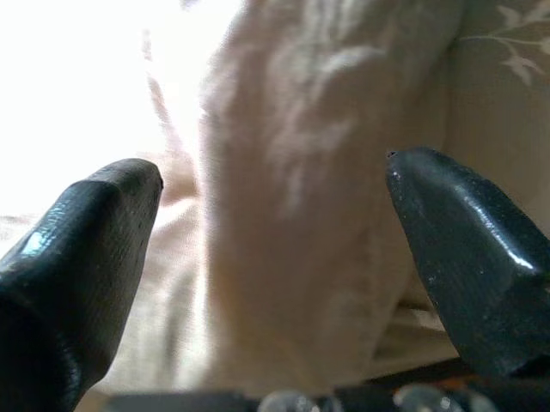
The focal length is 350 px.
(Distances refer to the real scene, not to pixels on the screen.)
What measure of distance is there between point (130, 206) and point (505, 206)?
78 millimetres

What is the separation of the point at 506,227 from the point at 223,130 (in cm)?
8.7

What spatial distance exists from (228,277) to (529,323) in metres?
0.081

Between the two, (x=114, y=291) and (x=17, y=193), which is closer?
(x=114, y=291)

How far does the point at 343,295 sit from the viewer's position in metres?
0.135

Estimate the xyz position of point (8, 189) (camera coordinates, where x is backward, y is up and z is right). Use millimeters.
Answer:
(-156, 5, -121)

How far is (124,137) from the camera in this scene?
14.2 cm

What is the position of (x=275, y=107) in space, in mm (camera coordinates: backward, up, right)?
(-126, 34, 1)

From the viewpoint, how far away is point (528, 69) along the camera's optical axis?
0.237 metres

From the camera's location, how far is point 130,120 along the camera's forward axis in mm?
146

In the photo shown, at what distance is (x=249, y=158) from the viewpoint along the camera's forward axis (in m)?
0.119

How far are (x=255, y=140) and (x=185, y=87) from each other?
0.036 m

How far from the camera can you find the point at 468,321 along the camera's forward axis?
2.70 inches

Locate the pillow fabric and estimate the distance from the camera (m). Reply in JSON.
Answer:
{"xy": [301, 215], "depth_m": 0.124}

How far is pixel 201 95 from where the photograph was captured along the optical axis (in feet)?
0.403

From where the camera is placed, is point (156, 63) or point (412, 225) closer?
point (412, 225)

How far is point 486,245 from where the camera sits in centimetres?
6.3

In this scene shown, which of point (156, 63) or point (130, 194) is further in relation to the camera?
point (156, 63)
